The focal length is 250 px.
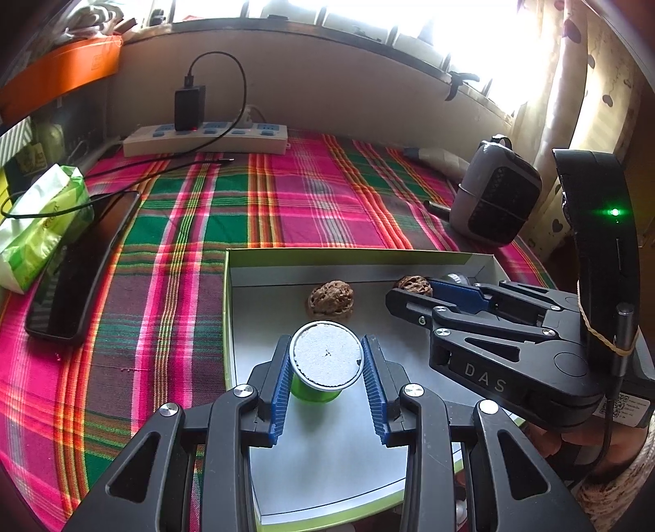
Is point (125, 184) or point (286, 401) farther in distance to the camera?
point (125, 184)

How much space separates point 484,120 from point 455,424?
67.8 cm

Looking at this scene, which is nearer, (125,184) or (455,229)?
(125,184)

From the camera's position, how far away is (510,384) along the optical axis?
68 mm

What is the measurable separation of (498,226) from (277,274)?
28.4 centimetres

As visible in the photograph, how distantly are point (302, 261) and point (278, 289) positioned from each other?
1.05 inches

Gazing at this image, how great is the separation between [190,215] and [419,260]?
0.20m

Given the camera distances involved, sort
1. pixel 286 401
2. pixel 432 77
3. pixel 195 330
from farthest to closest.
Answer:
pixel 432 77, pixel 195 330, pixel 286 401

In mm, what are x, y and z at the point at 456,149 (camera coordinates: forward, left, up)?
(497, -313, 312)

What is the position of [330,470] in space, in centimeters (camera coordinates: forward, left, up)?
(10.4, -0.2, -10.0)

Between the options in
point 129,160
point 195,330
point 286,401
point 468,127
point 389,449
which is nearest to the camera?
point 286,401

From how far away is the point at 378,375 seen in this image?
0.290 feet

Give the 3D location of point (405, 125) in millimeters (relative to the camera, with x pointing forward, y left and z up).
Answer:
(447, -168, 325)

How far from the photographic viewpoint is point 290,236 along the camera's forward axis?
8.30 inches

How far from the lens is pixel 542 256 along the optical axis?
2.287 ft

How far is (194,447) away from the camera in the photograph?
0.06 metres

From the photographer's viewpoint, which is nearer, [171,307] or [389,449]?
[389,449]

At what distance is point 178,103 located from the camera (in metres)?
0.24

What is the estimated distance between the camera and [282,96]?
36.8 centimetres

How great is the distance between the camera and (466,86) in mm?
387

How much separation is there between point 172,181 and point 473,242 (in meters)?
0.38

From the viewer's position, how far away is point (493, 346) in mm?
86

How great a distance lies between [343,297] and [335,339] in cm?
3.8
